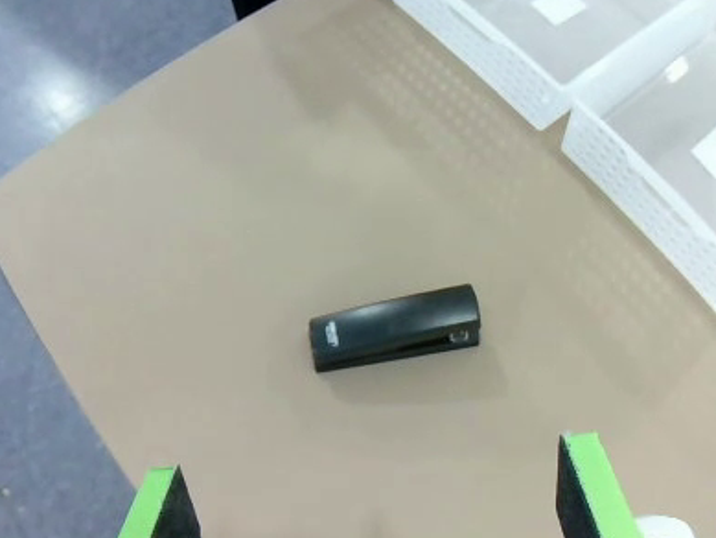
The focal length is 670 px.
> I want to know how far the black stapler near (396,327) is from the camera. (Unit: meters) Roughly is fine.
about 0.44 meters
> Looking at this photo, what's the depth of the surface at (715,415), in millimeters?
about 460 millimeters
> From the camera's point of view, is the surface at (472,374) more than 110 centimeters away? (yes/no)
no
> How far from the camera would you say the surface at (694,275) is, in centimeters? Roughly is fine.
about 49 centimeters
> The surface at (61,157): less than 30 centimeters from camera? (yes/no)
no
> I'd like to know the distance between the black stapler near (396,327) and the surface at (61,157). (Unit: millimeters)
about 326 millimeters
